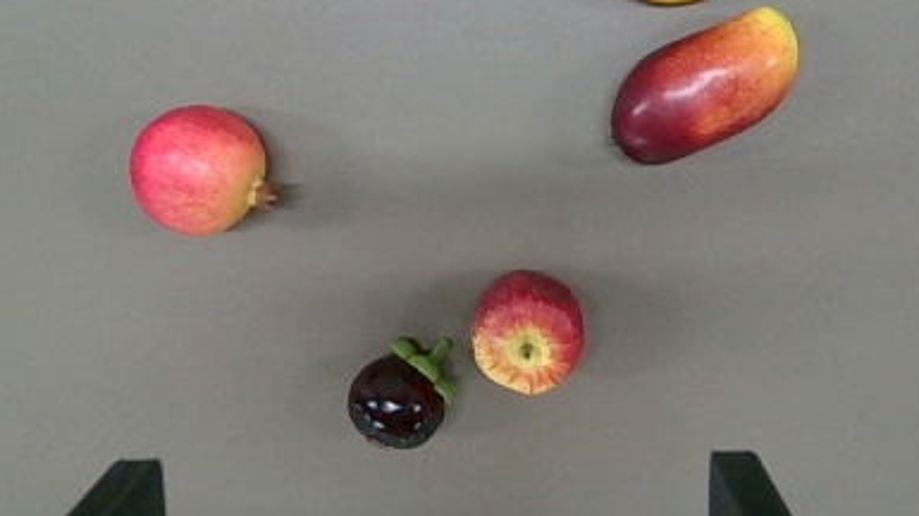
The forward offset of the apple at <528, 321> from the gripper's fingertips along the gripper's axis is 38 cm.
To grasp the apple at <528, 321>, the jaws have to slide right.
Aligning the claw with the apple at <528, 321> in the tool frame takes 3 cm right and 8 cm down.
